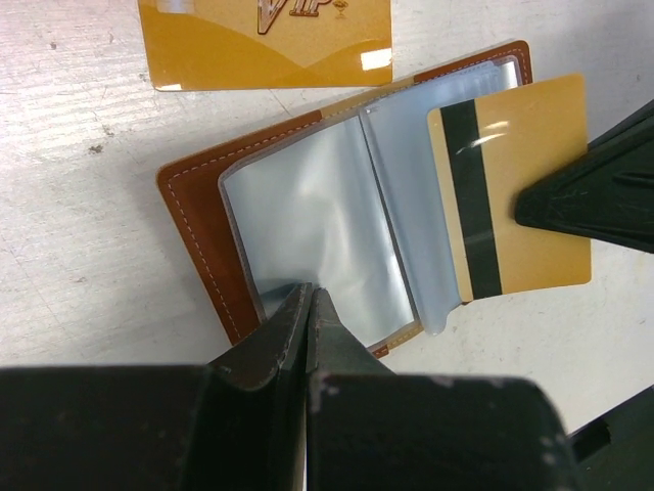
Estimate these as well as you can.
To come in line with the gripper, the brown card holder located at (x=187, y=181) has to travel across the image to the right.
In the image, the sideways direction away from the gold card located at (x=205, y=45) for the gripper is right.
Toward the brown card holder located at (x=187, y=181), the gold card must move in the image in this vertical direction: down.
